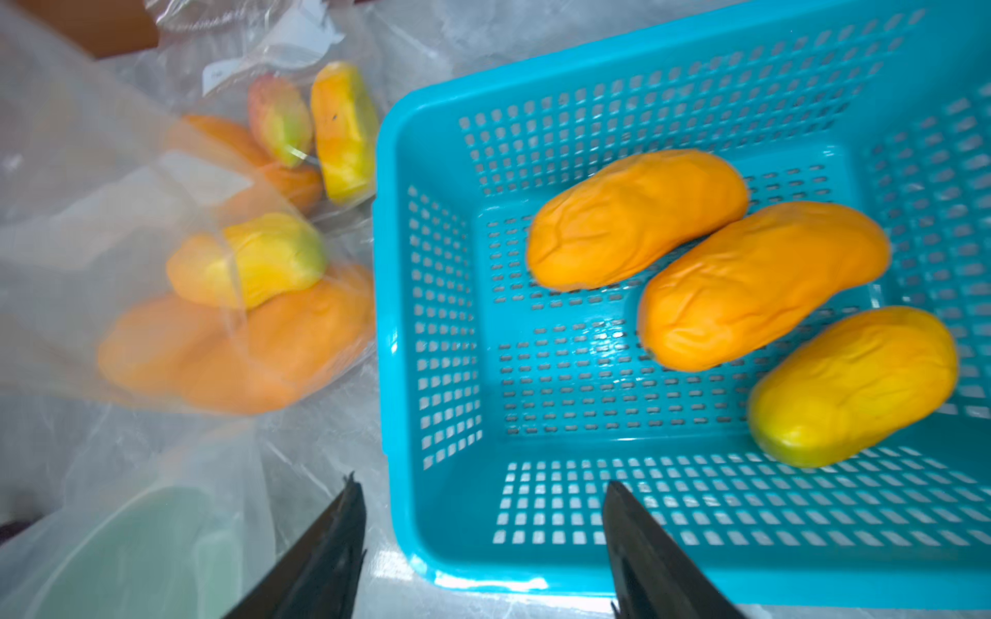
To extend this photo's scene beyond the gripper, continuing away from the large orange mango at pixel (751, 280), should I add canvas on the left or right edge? Left.
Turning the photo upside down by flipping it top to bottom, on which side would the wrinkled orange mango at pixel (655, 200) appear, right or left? Right.
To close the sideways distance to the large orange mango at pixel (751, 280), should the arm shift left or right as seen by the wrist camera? Right.
